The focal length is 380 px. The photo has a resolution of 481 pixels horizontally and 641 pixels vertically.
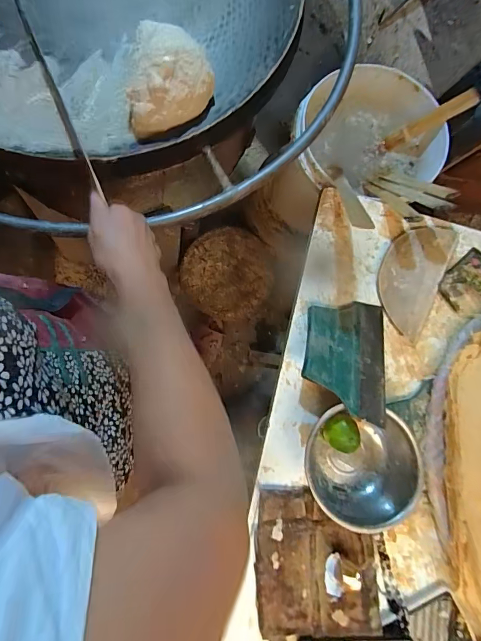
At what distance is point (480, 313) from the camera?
2.338 ft

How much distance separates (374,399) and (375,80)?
24.02 inches

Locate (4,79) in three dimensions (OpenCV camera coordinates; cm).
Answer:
(-32.1, -32.8, 42.6)

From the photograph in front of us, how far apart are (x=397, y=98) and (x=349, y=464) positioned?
2.313 feet

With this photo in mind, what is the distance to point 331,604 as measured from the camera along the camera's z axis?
2.124 feet

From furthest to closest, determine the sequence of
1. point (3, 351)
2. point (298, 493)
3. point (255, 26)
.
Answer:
point (298, 493)
point (255, 26)
point (3, 351)

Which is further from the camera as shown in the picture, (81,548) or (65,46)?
(65,46)

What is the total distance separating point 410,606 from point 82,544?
646 mm

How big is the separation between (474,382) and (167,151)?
60.3 cm

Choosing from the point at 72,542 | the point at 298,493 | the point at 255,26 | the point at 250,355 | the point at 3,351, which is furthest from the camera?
the point at 250,355

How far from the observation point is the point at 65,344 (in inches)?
16.16

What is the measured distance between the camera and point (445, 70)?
745 millimetres

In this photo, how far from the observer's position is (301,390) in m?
0.66

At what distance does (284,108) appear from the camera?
3.709ft

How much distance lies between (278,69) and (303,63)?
1.958 feet

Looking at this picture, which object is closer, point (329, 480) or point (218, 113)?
point (218, 113)

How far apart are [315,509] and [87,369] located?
1.374ft

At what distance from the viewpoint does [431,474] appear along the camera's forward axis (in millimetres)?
677

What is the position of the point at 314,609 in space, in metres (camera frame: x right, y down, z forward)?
(0.093, 0.394, 0.641)

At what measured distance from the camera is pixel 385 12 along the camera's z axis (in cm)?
73.9

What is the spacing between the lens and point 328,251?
2.216ft

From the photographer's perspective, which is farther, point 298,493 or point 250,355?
point 250,355

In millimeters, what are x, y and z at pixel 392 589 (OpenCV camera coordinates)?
(211, 378, 672)
